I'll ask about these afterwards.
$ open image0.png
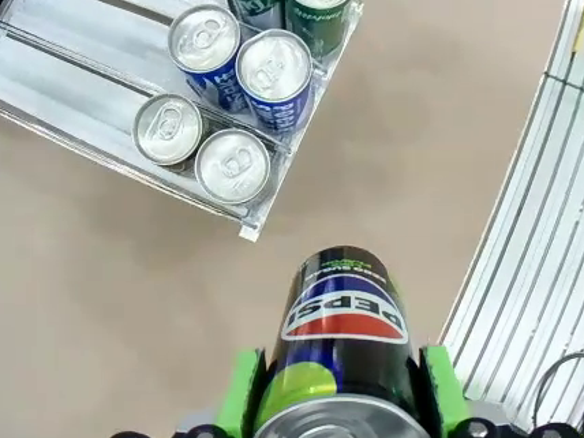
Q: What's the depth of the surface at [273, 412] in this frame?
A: Roughly 11.2 cm
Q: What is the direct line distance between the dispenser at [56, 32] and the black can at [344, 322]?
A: Roughly 47.8 cm
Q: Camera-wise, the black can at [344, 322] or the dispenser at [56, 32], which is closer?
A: The black can
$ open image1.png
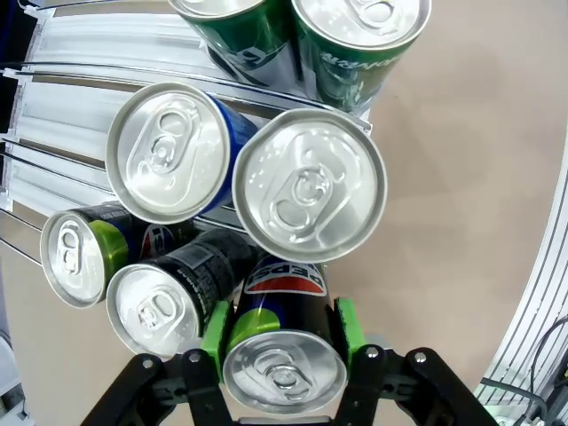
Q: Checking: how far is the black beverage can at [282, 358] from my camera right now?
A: Roughly 11.1 cm
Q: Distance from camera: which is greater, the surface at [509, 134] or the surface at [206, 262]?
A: The surface at [509, 134]
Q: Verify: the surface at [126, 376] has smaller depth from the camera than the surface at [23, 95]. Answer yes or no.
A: Yes
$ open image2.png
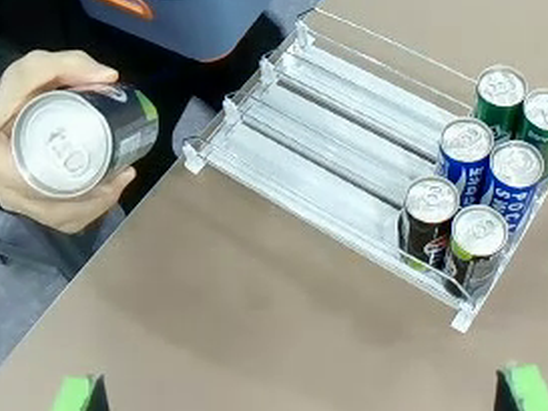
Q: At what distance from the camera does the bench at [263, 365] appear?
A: Roughly 73.3 cm
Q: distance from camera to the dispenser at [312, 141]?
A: Roughly 85.1 cm
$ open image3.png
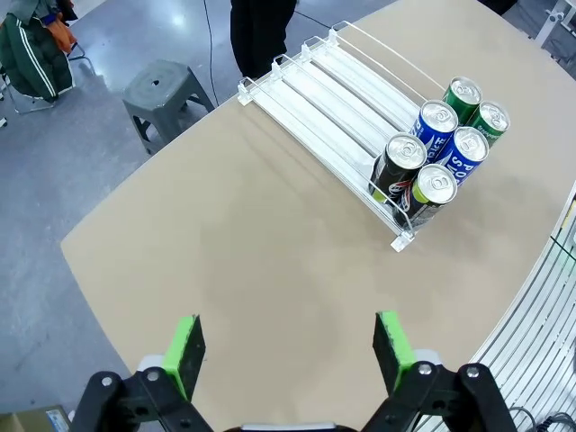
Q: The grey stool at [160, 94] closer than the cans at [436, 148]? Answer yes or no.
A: No
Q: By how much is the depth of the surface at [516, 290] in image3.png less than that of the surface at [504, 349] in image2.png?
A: 27.8 cm
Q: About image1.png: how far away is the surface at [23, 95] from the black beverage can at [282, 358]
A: Roughly 37.9 cm
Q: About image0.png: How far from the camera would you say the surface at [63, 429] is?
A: Roughly 46.4 cm
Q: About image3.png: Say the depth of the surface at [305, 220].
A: Roughly 48.0 cm
